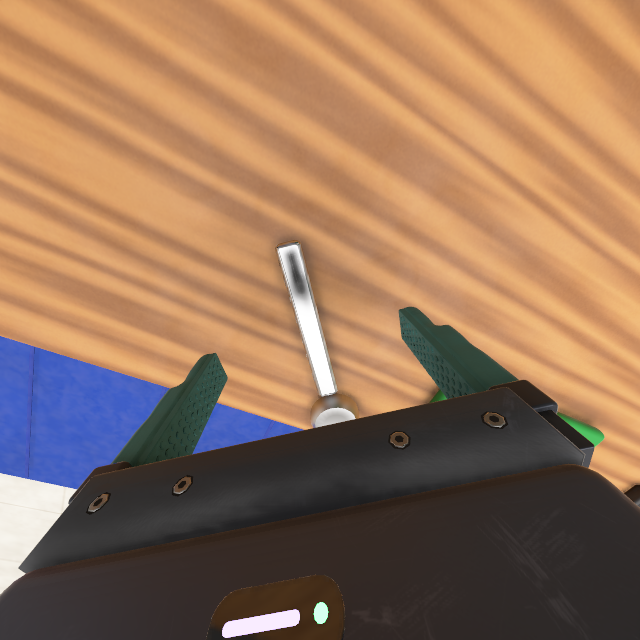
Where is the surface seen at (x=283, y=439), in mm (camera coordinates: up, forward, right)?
(-30, 62, -9)

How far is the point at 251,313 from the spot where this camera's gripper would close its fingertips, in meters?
0.061

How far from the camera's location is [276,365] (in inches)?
8.13

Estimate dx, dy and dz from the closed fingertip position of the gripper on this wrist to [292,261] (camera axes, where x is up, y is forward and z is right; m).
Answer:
(0.054, 0.014, -0.012)

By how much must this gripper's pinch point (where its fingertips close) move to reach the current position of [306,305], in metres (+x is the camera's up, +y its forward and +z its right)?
(0.026, 0.027, -0.003)

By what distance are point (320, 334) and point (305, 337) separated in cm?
1.2

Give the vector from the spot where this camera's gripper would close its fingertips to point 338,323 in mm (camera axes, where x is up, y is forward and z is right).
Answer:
(13, 42, 21)

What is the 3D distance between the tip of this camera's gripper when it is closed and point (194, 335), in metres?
0.099

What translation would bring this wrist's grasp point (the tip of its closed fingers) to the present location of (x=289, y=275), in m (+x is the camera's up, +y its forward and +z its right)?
(0.046, 0.018, -0.014)

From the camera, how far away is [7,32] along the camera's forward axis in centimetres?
12.3

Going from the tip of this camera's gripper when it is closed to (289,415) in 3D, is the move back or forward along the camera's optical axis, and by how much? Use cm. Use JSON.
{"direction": "forward", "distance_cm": 7.6}

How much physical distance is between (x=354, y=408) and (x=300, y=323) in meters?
0.092

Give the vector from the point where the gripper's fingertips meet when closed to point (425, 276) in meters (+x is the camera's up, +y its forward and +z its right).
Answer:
(0.047, 0.031, 0.084)

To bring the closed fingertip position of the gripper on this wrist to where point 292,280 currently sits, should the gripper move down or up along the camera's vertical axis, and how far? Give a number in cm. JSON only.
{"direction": "up", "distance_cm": 4.2}

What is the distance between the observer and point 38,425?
1.127 meters

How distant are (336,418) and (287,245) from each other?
0.148 meters

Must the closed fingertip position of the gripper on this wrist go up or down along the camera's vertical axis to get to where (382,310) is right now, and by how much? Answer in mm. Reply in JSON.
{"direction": "up", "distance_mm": 23}

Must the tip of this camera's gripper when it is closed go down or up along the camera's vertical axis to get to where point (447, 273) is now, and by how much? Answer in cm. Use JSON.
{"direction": "up", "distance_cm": 4.9}

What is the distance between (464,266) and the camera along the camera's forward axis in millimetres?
181

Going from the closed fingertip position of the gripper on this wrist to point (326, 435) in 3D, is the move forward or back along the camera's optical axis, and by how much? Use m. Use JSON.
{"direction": "back", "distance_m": 0.091}
